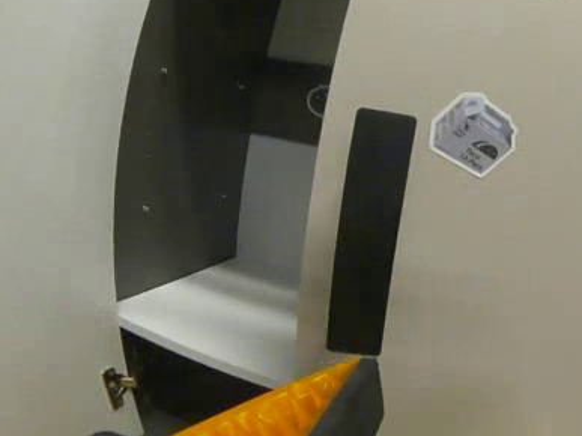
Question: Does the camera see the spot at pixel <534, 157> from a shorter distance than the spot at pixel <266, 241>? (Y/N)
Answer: Y

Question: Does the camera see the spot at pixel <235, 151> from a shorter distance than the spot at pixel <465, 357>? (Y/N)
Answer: N

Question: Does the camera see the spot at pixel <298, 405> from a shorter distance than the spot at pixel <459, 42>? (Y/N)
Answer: Y

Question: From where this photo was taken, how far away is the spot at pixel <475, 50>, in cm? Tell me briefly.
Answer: Roughly 24.2 centimeters.

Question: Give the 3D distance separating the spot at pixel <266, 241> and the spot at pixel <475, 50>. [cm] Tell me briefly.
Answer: approx 53.8 centimeters

